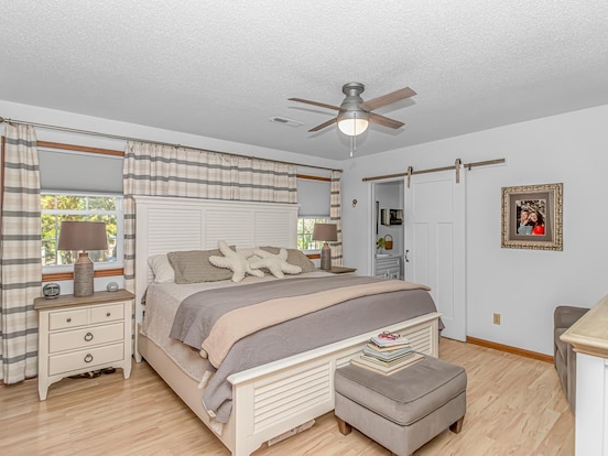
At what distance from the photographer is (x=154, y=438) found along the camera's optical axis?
2304 millimetres

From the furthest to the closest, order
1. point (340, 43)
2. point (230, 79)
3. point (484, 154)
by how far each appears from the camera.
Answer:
point (484, 154) → point (230, 79) → point (340, 43)

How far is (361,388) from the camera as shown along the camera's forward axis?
7.05 ft

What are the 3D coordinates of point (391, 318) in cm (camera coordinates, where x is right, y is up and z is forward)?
(72, -75, 287)

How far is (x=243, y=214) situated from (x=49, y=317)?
2243mm

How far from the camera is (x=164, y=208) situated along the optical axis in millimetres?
3873

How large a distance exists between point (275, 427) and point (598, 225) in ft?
10.8

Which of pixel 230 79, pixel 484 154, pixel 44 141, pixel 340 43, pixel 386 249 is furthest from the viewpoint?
pixel 386 249

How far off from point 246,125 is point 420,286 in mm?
2430

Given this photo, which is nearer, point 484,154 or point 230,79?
point 230,79

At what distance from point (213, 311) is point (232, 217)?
2.17 m

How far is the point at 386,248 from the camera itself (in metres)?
6.47

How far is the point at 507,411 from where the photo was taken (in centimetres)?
255

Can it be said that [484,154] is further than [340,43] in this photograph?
Yes

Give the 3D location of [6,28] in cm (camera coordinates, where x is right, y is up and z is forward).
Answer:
(-165, 111, 200)

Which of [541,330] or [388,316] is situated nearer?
[388,316]

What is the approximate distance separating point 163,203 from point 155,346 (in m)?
1.51

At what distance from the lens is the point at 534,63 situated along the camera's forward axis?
7.60ft

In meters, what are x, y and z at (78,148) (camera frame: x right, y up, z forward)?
(-2.17, 0.77, 3.47)

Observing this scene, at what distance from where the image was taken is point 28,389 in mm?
3026

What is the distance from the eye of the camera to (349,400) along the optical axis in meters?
2.23

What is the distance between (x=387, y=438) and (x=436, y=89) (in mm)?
2512

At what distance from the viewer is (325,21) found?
187 centimetres
